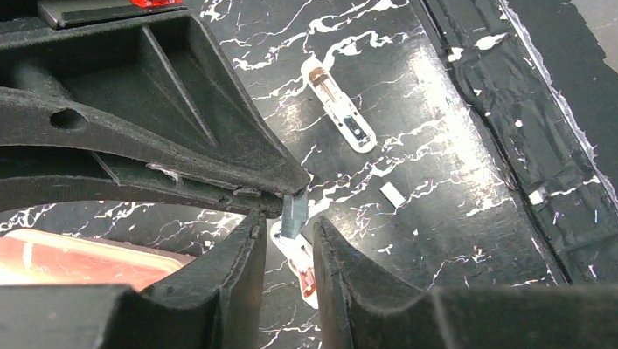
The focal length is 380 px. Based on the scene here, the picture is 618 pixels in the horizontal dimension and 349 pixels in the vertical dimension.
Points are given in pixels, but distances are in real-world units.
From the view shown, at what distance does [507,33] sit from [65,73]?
16.10 inches

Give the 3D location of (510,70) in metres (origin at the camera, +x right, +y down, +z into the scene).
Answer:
(0.204, -0.106, 0.388)

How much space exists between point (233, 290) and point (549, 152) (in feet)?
1.27

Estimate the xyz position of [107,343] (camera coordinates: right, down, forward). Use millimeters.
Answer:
(-17, 14, 31)

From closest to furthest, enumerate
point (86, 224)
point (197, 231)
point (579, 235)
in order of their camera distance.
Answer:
point (579, 235), point (197, 231), point (86, 224)

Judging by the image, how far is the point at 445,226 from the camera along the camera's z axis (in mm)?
384

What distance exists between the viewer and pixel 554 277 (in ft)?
1.18

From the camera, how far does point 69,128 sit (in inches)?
4.15

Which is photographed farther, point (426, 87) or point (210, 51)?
point (426, 87)

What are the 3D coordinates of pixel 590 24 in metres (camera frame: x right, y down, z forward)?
(0.273, -0.145, 0.373)

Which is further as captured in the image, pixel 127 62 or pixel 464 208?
pixel 464 208

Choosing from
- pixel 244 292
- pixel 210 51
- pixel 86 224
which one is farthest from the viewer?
pixel 86 224

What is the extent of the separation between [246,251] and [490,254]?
33.8 centimetres

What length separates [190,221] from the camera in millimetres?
448

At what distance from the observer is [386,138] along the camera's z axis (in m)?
0.41

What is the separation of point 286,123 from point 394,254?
0.19 metres

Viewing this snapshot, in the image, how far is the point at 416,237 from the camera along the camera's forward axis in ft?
1.28

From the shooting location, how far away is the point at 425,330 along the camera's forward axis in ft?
0.11

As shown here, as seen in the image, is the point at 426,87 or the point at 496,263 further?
the point at 426,87

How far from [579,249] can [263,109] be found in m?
0.35

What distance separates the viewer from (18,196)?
12.0cm

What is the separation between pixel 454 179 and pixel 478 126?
0.194ft

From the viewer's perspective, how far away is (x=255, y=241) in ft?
0.37
